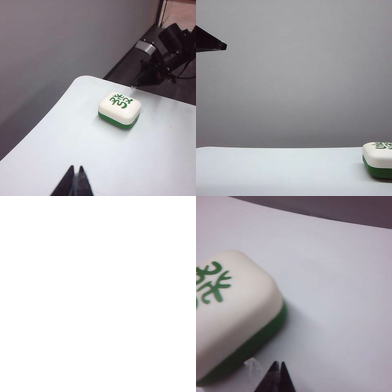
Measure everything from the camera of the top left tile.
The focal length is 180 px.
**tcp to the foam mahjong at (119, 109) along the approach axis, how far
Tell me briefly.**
The approach depth from the fingertips to the foam mahjong at (119, 109) is about 334 mm.

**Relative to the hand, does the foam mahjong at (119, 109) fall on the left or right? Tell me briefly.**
To reach the foam mahjong at (119, 109), the hand has to go right.

